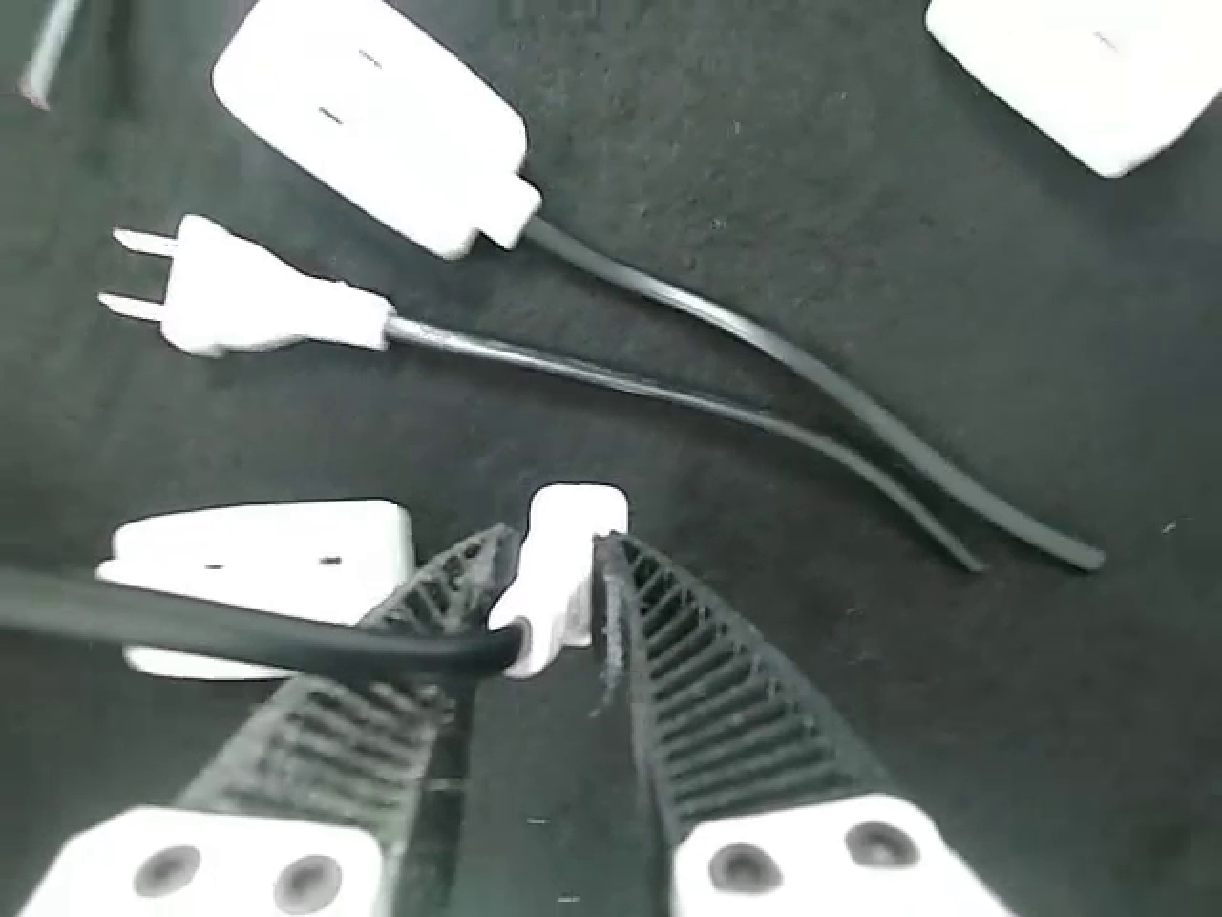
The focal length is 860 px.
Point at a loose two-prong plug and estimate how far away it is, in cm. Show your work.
Position in the image: (239, 306)
Edge pixels: (221, 356), (267, 251)
Apparent size = sqrt((267 - 221)**2 + (356 - 251)**2) = 115 px
True size ~ 2.3 cm
Distance = focal length * true size / apparent size = 860 * 2.3 / 115 = 17.2 cm
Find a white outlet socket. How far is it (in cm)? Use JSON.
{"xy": [373, 115], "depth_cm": 14.8}
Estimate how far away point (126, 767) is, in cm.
17.0
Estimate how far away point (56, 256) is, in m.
0.165
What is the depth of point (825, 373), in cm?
16.3
